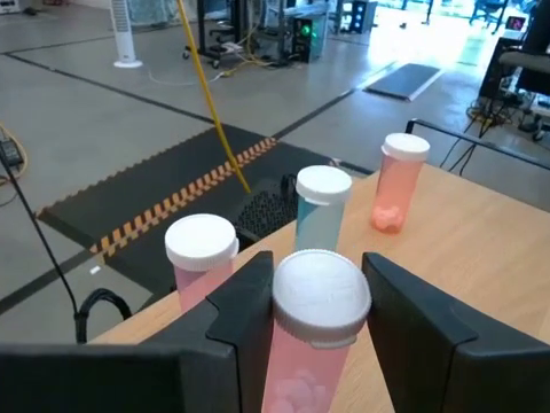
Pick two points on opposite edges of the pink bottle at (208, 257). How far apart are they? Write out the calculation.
Actual size ~ 2.5 cm
Opposite edges: (173, 267), (238, 249)
Size in the image = sqrt((238 - 173)**2 + (267 - 249)**2) = 67 px
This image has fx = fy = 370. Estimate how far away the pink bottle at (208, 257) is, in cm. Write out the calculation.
Distance from the camera = focal length * actual size / size in the image = 370 * 2.5 / 67 = 13.8 cm
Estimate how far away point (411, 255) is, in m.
0.23
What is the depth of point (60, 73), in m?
3.52
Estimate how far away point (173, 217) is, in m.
1.83
